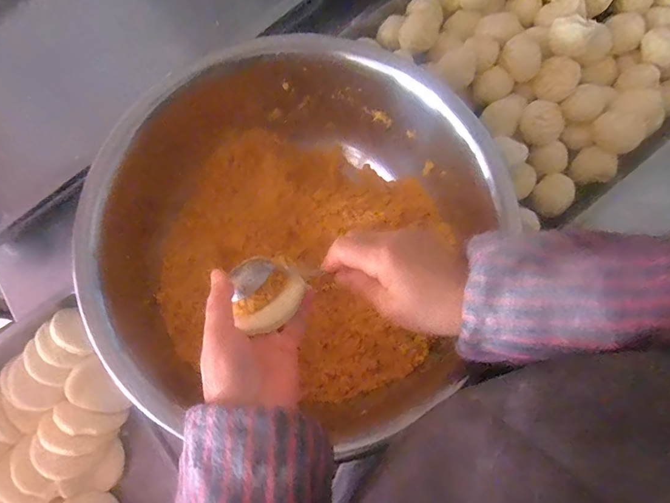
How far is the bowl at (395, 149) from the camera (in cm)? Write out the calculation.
Opposite edges: (72, 226), (521, 223)
True size ≈ 50.5 cm
Apparent size = √((521 − 72)² + (226 − 223)²) = 449 px
Focal length ≈ 410 px
Distance = focal length × true size ÷ apparent size = 410 × 50.5 ÷ 449 = 46.1 cm
